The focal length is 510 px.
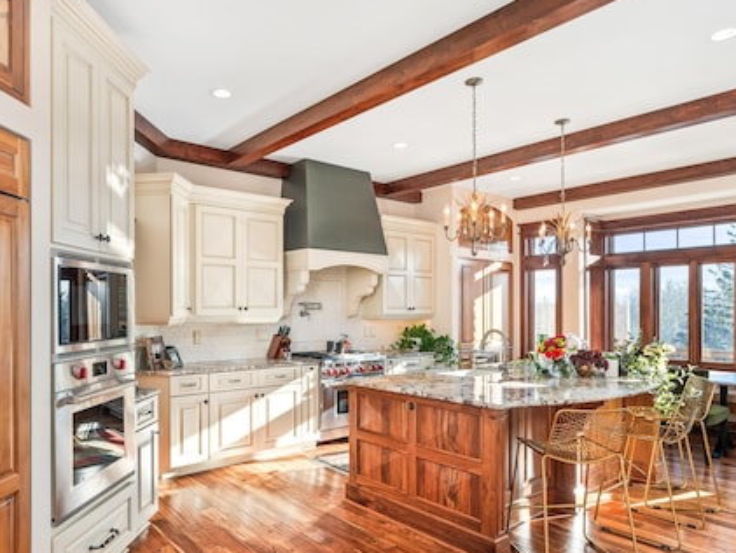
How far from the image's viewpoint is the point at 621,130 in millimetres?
4771

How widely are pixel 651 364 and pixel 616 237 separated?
370 cm

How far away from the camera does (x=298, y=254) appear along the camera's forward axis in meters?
5.28

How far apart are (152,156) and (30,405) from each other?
127 inches

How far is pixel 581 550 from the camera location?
314 centimetres

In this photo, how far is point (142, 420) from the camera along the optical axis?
2961mm

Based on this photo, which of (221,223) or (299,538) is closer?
(299,538)

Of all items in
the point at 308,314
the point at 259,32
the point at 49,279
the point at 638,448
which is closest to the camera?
the point at 49,279

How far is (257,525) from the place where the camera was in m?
3.24

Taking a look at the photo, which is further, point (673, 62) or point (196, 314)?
point (196, 314)

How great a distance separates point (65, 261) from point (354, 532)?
7.74 ft

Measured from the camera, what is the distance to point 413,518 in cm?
334

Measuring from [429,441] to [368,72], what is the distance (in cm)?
249

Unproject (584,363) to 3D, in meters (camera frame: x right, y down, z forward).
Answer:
(1.65, 0.68, 4.20)

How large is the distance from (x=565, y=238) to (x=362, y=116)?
2102mm

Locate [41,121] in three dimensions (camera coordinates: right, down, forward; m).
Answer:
(-1.37, -0.65, 2.04)

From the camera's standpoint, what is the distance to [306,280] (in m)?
5.30

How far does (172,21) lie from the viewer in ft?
9.35

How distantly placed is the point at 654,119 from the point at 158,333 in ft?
15.0

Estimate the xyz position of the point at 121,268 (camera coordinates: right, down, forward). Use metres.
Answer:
(-1.39, -0.04, 2.74)

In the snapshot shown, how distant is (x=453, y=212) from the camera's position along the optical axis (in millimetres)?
6744

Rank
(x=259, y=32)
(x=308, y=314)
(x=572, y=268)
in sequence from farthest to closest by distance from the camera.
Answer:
(x=572, y=268)
(x=308, y=314)
(x=259, y=32)

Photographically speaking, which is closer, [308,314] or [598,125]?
[598,125]
